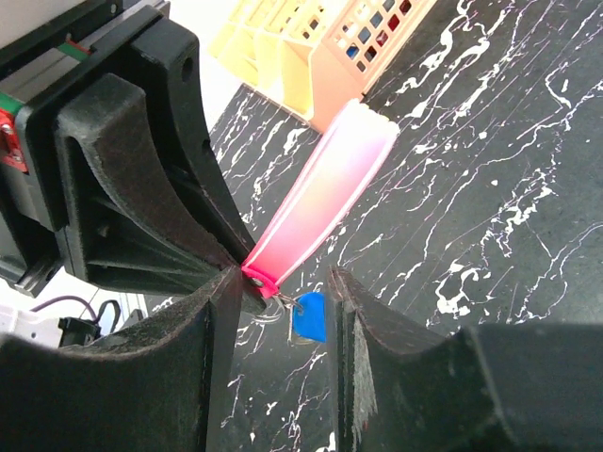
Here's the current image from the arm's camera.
### Planning a pinch grasp: is the pink strap narrower than the 1 cm finger gap?
Nope

### Find which of the pink strap and the blue key lies farther from the camera.
The blue key

